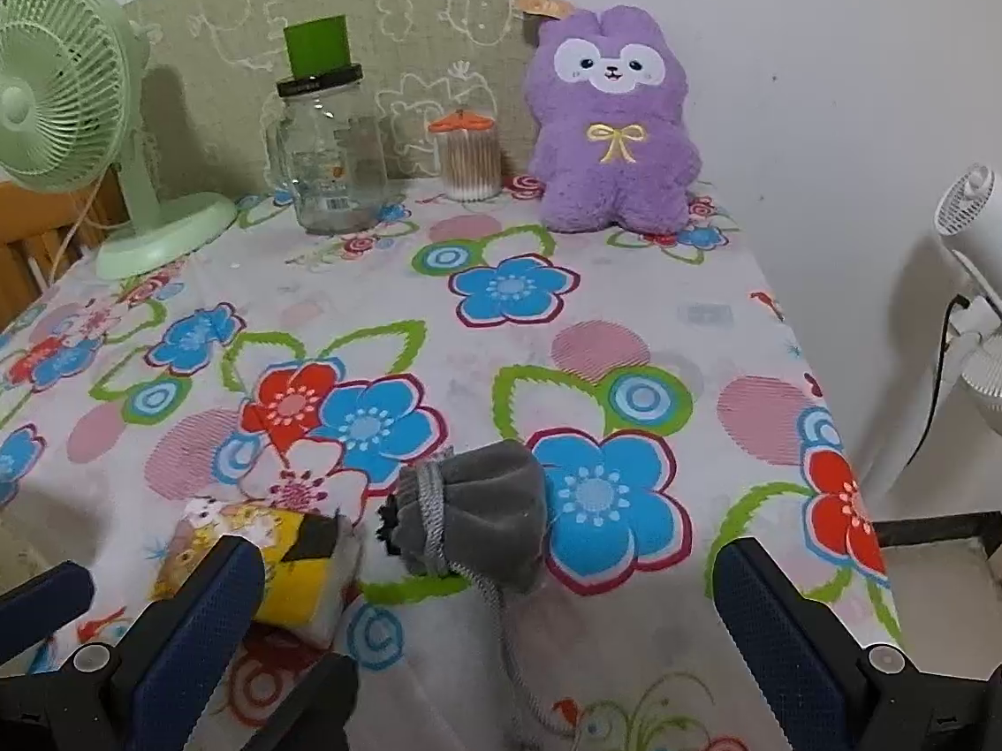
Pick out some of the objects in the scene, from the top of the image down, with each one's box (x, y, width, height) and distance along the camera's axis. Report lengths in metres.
purple plush toy: [524, 5, 177, 229], 0.367 m
glass jar: [267, 64, 120, 170], 0.397 m
cotton swab container: [428, 109, 74, 92], 0.444 m
yellow patterned pouch: [151, 497, 208, 151], 0.176 m

